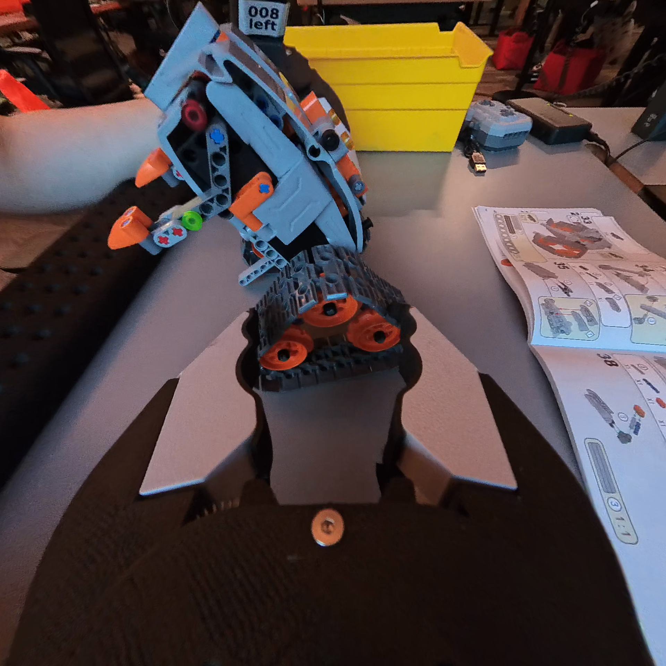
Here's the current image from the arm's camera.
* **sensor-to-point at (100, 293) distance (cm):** 21.7
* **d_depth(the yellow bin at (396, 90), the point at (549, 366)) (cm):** 15.8
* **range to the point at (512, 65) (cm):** 315.4
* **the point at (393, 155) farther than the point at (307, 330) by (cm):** 21.6
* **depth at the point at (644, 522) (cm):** 13.7
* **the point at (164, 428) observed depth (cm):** 7.3
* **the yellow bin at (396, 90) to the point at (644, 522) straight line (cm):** 44.4
